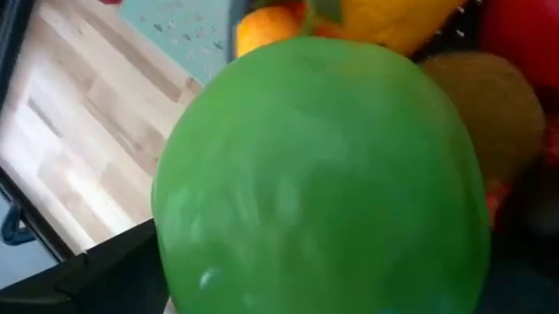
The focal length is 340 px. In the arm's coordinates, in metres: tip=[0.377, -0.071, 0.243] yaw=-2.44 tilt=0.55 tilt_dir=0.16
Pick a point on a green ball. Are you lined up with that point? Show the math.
Green ball: at (317, 183)
Going straight down, the gripper lands at: (308, 224)
Error right in the picture ~ 0.020 m
Error up in the picture ~ 0.020 m
Picture right, in the arm's axes = (cos(yaw), sin(yaw)) = (cos(-2.44), sin(-2.44)) = (-0.764, -0.645)
Picture up, in the arm's axes = (-sin(yaw), cos(yaw)) = (0.645, -0.764)
Move = error right * picture right + error up * picture up = 0.020 * (-0.764, -0.645) + 0.020 * (0.645, -0.764) = (-0.002, -0.028) m
Goal = tip + move = (0.377, -0.071) + (-0.002, -0.028) = (0.375, -0.099) m
Distance to move = sqrt((-0.002)**2 + (-0.028)**2) = 0.028 m
Lined up (within 0.02 m)? 0.028 >= 0.02, so no
